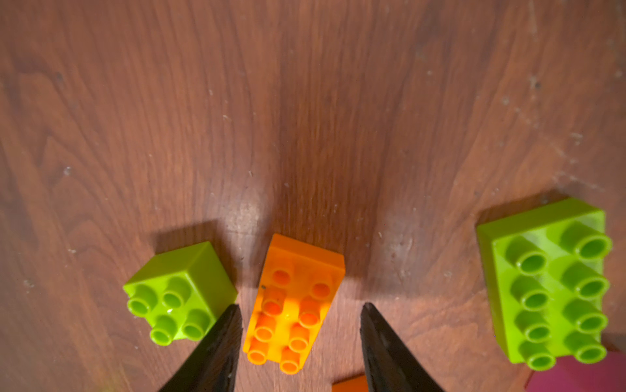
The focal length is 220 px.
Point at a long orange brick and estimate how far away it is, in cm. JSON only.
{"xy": [294, 305], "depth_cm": 9.2}
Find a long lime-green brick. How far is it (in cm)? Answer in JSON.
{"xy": [548, 281], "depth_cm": 7.8}
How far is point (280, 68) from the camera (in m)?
0.072
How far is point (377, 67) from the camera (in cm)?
6.9
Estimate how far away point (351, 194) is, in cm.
8.5
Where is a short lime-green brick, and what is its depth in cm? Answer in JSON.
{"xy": [180, 294], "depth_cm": 8.2}
